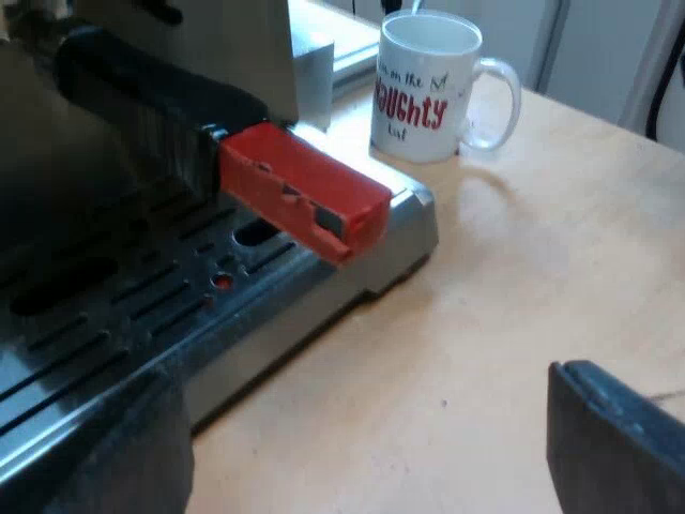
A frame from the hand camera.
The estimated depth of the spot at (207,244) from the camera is 36 centimetres.
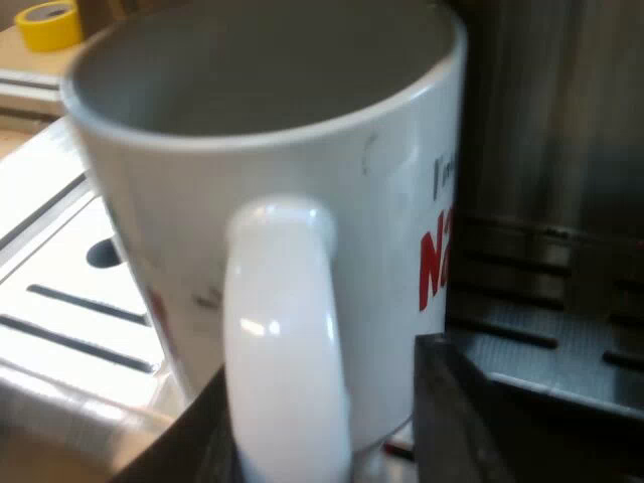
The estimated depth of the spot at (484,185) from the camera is 22 centimetres.
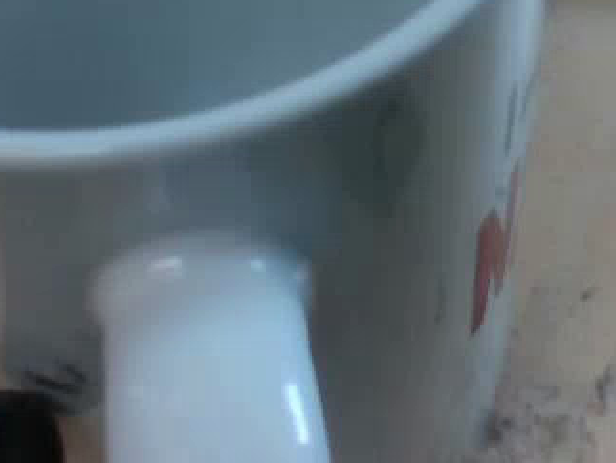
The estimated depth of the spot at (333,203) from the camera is 10 centimetres.
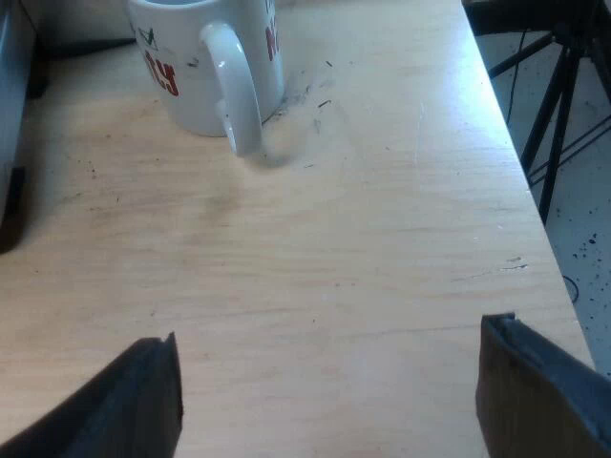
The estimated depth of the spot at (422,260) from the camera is 32 centimetres.
